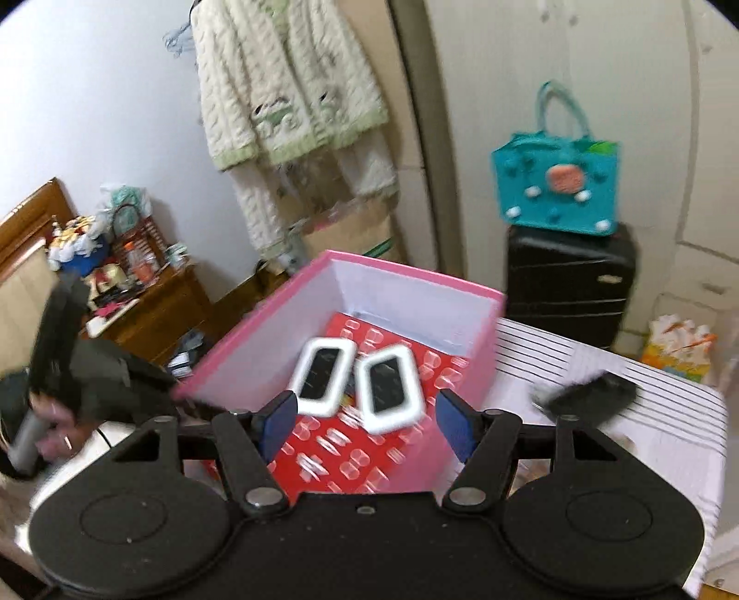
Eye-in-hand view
[INFO] closer: pixel 481,298 or pixel 154,67: pixel 481,298
[INFO] 3D distance between pixel 325,399 and pixel 301,278: 136 mm
[INFO] 3D distance between pixel 549,173 and pixel 99,131: 1560 mm
[INFO] pixel 301,278 observed depth: 379 mm
[INFO] pixel 549,173 distance to camera: 634 mm
[INFO] distance from camera to pixel 99,131: 909 mm
[INFO] 3D dist pixel 523,336 to pixel 481,298: 126 mm
